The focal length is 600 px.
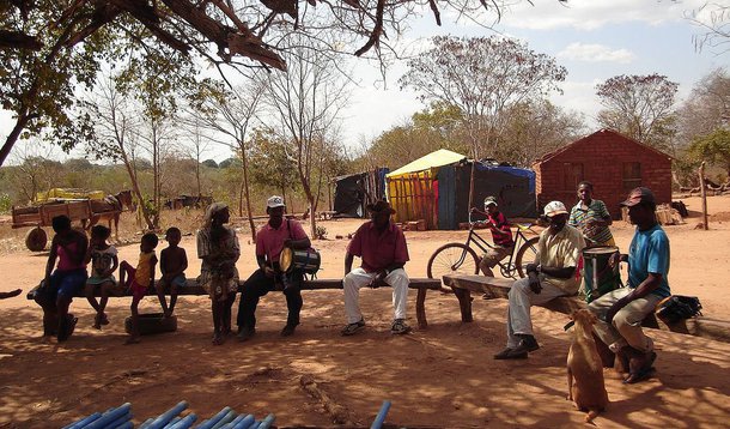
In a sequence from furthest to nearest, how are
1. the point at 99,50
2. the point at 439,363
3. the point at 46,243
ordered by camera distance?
the point at 46,243, the point at 99,50, the point at 439,363

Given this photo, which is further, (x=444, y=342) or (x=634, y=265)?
(x=444, y=342)

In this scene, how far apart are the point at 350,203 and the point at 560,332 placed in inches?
857

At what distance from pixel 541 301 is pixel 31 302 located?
7.48 meters

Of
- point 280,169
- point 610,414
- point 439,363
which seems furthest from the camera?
point 280,169

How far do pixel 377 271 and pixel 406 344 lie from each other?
0.94 metres

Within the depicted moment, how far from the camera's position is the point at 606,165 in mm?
21156

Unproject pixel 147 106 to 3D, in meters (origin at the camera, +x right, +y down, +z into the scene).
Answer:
(-3.33, -1.66, 9.19)

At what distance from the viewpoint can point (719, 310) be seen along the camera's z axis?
22.0 ft

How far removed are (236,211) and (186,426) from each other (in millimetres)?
28531

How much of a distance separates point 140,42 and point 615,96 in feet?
111

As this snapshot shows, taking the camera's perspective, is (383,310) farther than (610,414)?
Yes

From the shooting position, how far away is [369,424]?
3775 millimetres

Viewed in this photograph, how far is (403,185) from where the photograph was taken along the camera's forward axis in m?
21.5

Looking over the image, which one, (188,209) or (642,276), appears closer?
(642,276)

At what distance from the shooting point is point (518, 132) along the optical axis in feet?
119

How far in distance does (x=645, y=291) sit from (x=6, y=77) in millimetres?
7329

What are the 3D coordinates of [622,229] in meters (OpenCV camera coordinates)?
(7.73, 0.45, 17.94)

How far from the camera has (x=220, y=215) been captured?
626 cm

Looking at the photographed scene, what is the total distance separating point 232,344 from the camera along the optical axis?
241 inches

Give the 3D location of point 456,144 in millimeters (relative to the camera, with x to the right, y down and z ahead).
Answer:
(5765, -4408, 37688)

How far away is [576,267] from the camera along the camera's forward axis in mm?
5008

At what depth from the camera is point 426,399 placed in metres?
4.25
